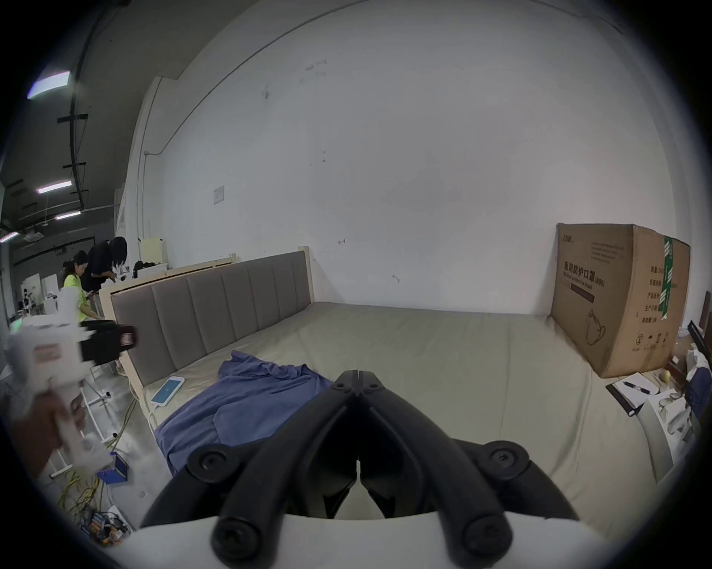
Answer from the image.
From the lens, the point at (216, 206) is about 173 centimeters away.
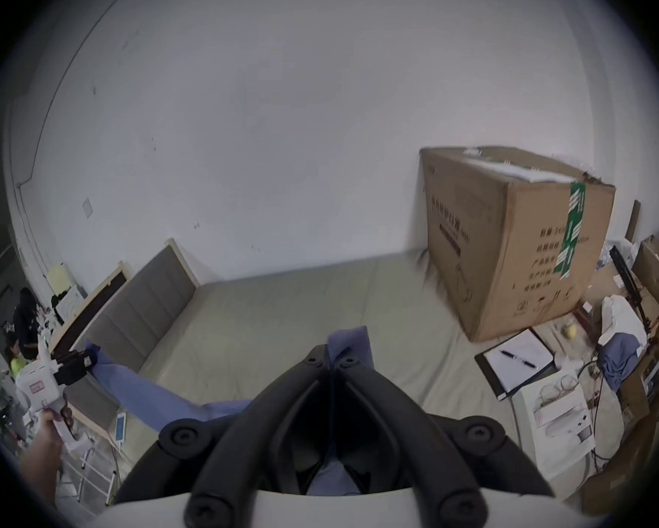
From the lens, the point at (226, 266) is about 123 centimeters away.
